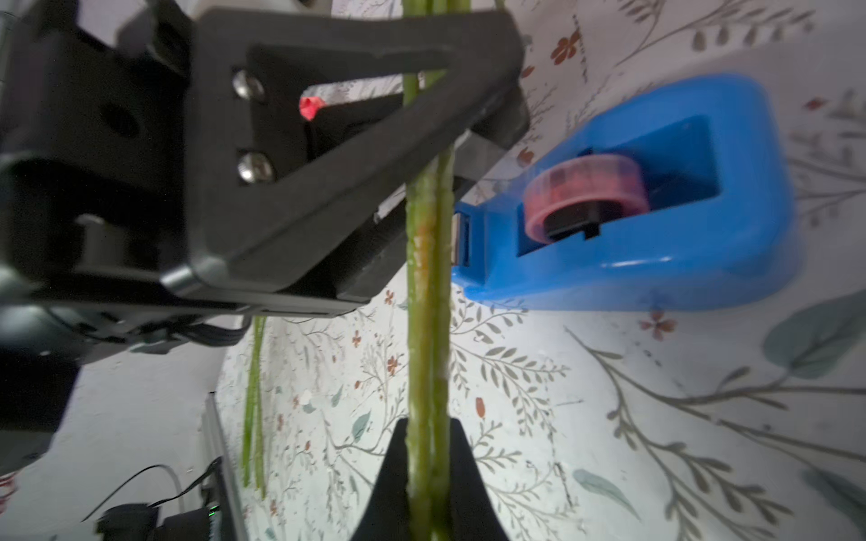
By how much, and which way, is the blue tape dispenser at <702, 262> off to the side of the gripper in cm? No need to be exact. Tell me briefly.
It's 7 cm right.
how far up or down should you move the gripper, in its own frame, to line up on the blue tape dispenser at <702, 262> in cm? No need to be exact. Tell me briefly.
About 5 cm up.
How far off is the blue tape dispenser at <702, 262> from whoever took this picture in cm? No need to be exact. Tell me briefly.
Around 8 cm.
